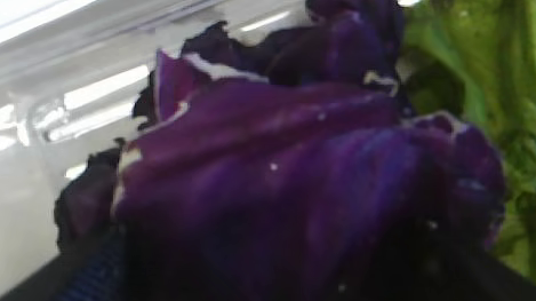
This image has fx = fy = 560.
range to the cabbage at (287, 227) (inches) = 4
